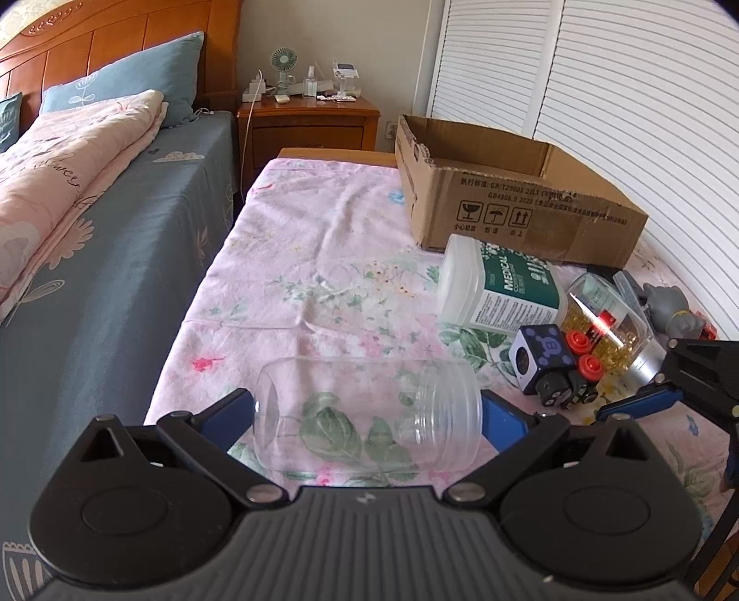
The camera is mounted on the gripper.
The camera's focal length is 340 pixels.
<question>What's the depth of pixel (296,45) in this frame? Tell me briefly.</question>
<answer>Relative to the camera, pixel (296,45) sits at a depth of 42.0 inches.</answer>
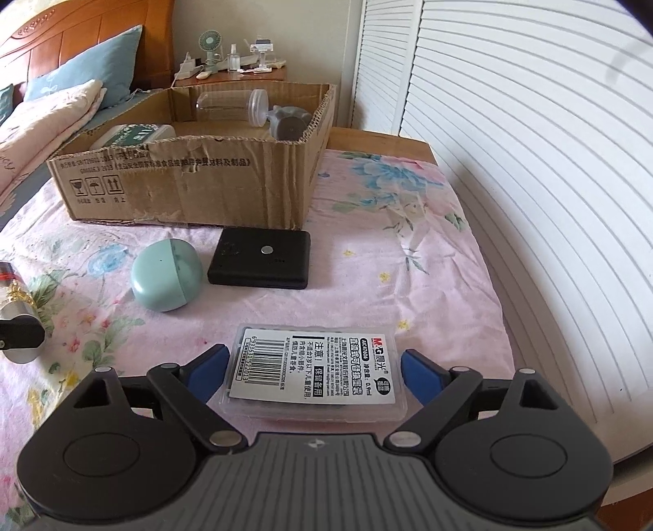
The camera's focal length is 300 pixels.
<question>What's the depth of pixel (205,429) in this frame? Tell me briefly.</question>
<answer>Relative to the camera, pixel (205,429) sits at a depth of 2.3 inches.</answer>
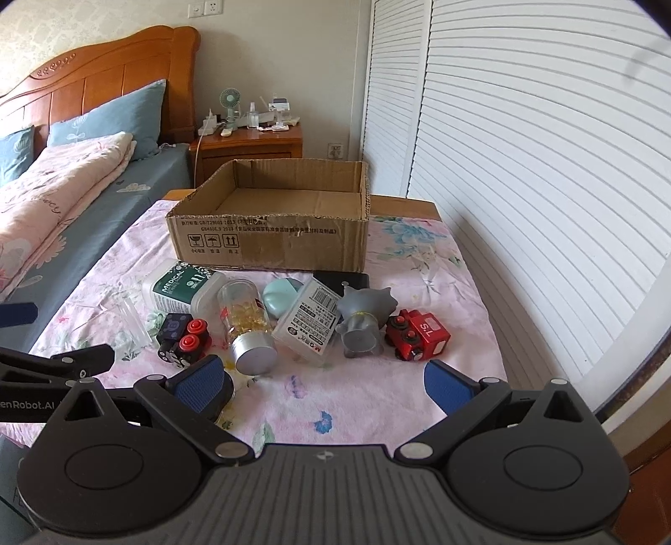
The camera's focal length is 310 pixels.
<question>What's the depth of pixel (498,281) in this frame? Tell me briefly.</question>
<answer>Relative to the camera, pixel (498,281) sits at a depth of 19.9 inches.</answer>
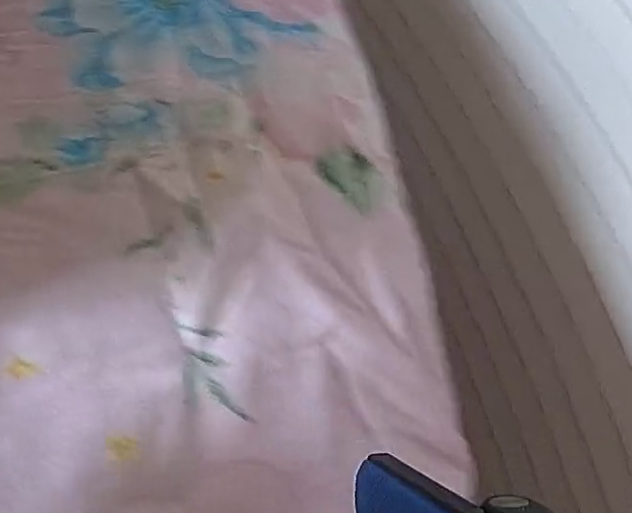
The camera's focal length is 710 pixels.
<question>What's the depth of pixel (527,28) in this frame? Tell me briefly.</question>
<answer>Relative to the camera, pixel (527,28) sits at a depth of 12.8 inches.</answer>
